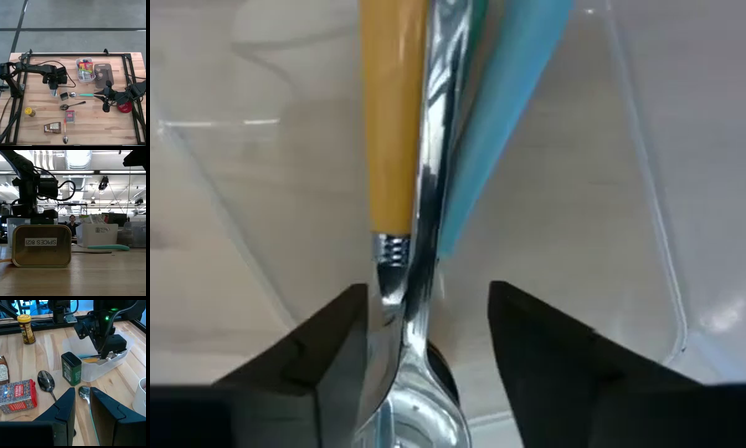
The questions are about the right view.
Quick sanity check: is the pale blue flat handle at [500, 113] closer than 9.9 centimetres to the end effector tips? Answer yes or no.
yes
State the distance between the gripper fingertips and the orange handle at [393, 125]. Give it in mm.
approx. 48 millimetres
